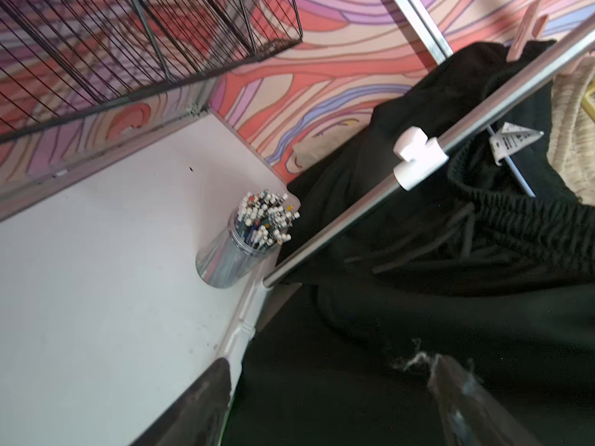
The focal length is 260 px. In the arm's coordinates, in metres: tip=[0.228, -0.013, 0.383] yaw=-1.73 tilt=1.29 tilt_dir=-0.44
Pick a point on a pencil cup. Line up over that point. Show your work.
Pencil cup: at (227, 260)
Going straight down, the gripper lands at: (113, 433)
Error right in the picture ≈ 0.038 m
Error up in the picture ≈ 0.196 m
Picture right, in the arm's axes = (cos(yaw), sin(yaw)) = (cos(-1.73), sin(-1.73)) = (-0.159, -0.987)
Picture up, in the arm's axes = (-sin(yaw), cos(yaw)) = (0.987, -0.159)
Move = error right × picture right + error up × picture up = 0.038 × (-0.159, -0.987) + 0.196 × (0.987, -0.159) = (0.187, -0.069) m
New position = tip + move = (0.228, -0.013) + (0.187, -0.069) = (0.415, -0.082) m
Distance to move = √(0.187² + (-0.069)²) = 0.199 m
Lined up already (within 0.02 m)? 0.199 ≥ 0.02, so no
